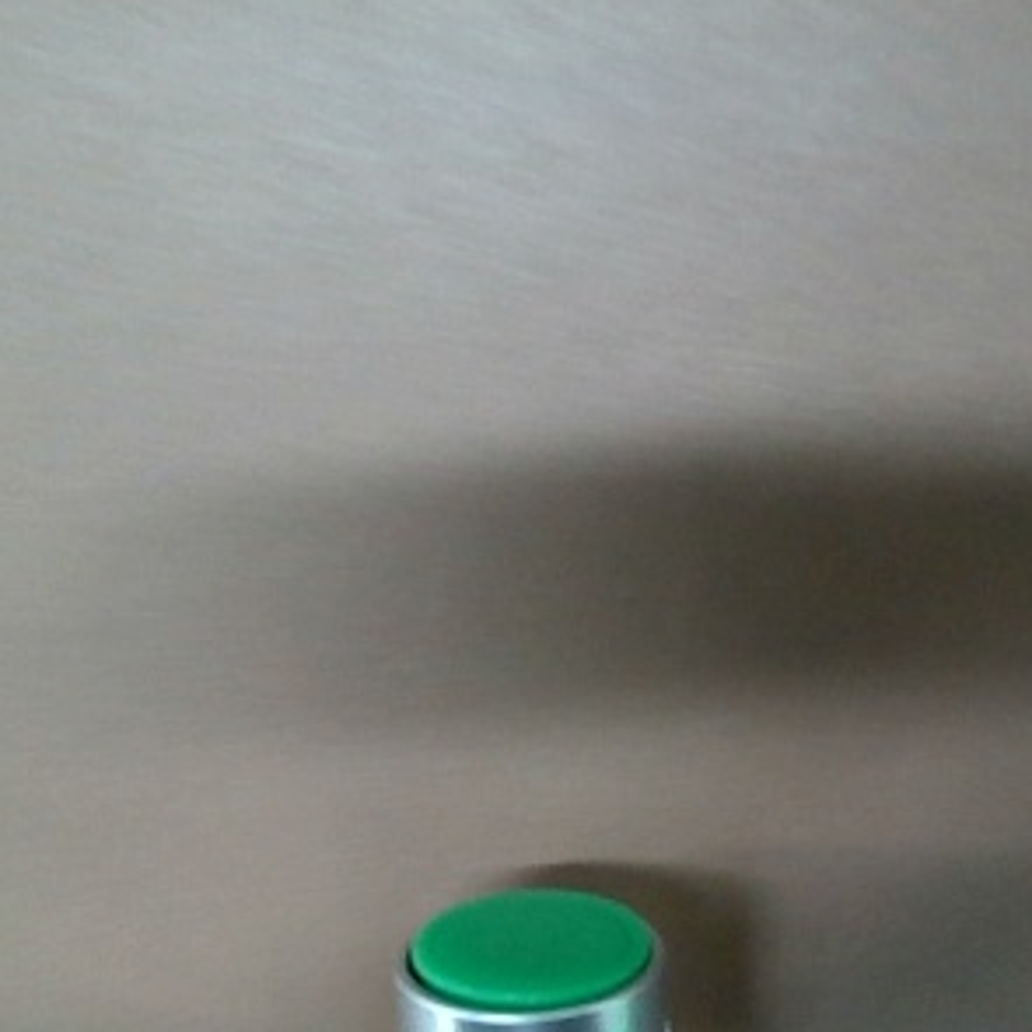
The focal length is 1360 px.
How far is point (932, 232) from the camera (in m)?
0.140
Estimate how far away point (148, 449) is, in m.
0.151
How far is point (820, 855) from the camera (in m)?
0.162
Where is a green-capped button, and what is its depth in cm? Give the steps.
Location: (526, 949)
Edge pixels: (411, 951), (652, 951)
Size in pixels = 652 − 411 = 241 px
True size ≈ 2.4 cm
Depth = focal length × true size ÷ size in pixels = 1360 × 2.4 ÷ 241 = 13.5 cm
